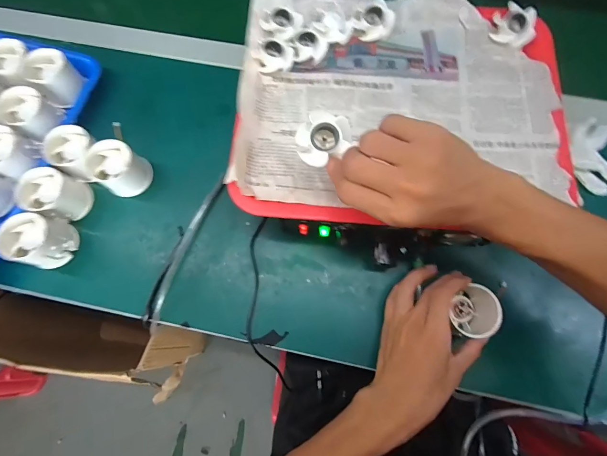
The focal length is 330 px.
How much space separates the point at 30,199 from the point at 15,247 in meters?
0.055

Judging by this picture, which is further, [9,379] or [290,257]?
[9,379]

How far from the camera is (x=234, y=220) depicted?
40.3 centimetres

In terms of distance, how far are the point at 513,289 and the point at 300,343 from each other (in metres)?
0.278

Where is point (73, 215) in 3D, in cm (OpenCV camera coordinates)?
(-28.1, -1.6, 40.1)

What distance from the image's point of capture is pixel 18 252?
362 mm

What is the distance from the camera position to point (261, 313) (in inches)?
15.11

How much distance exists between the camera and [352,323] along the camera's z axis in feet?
1.247

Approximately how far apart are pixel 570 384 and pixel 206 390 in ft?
3.096

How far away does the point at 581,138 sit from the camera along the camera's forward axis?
0.410 meters

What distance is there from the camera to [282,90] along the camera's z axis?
35.4 cm

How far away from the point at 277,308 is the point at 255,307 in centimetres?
2.5

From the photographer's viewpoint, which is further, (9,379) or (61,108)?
(9,379)

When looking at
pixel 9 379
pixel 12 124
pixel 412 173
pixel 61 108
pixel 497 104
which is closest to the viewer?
pixel 412 173

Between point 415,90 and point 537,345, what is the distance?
1.106ft

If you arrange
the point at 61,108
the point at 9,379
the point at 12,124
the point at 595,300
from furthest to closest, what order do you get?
the point at 9,379 → the point at 61,108 → the point at 12,124 → the point at 595,300

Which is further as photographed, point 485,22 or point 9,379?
point 9,379

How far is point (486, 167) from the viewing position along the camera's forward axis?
0.240 metres

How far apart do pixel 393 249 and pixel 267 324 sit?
6.78 inches

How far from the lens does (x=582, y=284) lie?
0.245 metres

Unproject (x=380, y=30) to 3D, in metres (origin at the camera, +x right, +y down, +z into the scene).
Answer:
(0.087, -0.222, 0.361)

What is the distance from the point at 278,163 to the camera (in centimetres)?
33.5

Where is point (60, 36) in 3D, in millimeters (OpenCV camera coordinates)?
(-376, -297, 495)
